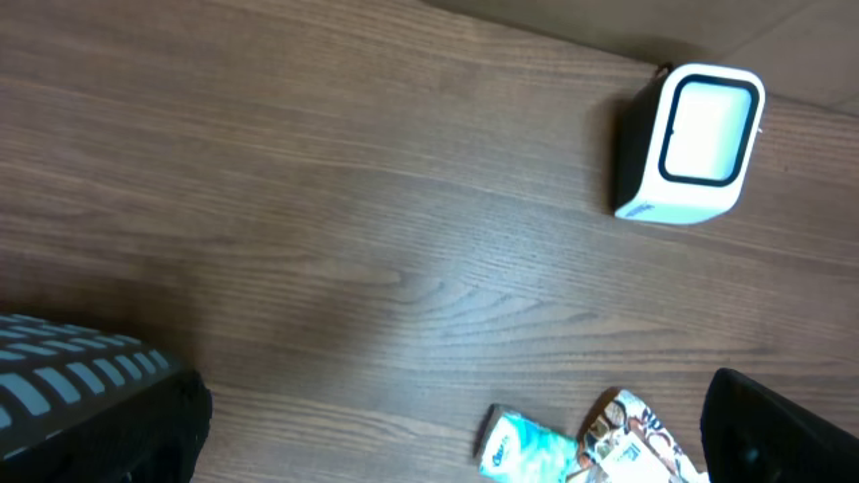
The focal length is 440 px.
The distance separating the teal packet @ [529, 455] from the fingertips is 12.3 inches.
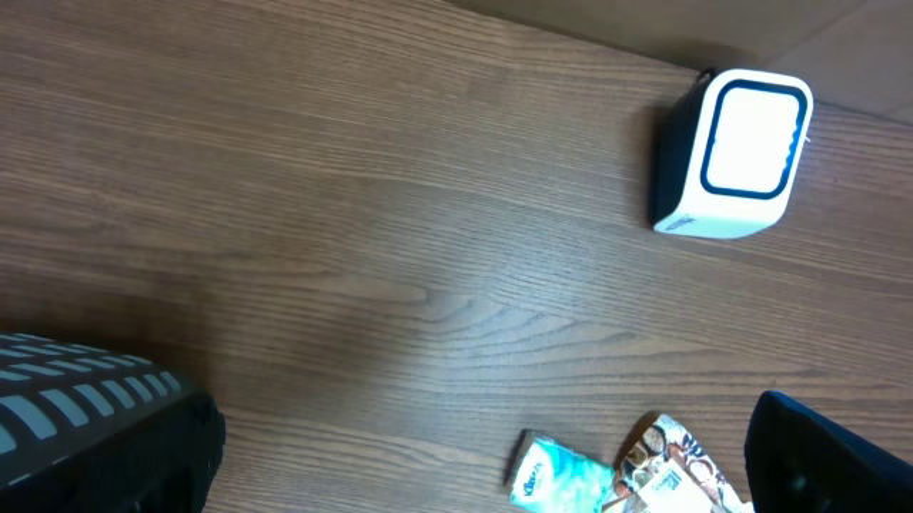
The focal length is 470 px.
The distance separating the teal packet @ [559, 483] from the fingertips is 12.3 inches.
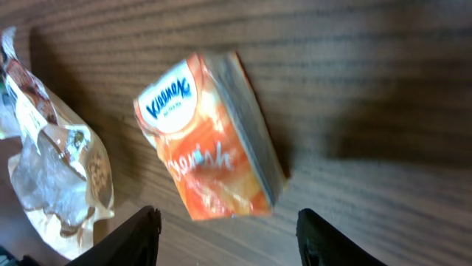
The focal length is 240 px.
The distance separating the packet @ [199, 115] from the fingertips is 1.8 inches.
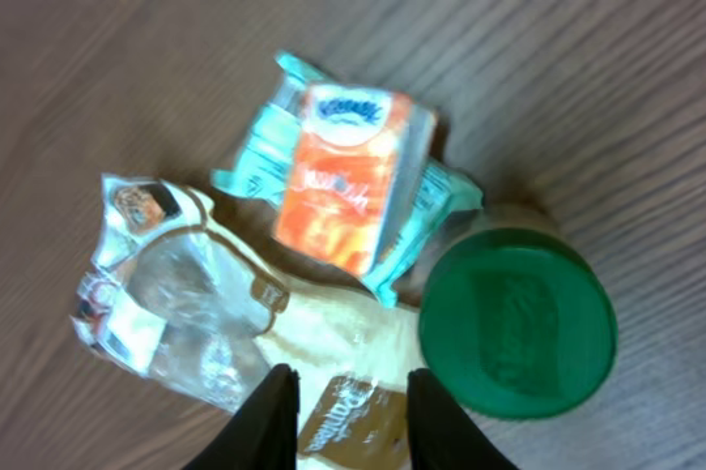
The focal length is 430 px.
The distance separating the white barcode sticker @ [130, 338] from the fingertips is 7.0 inches.
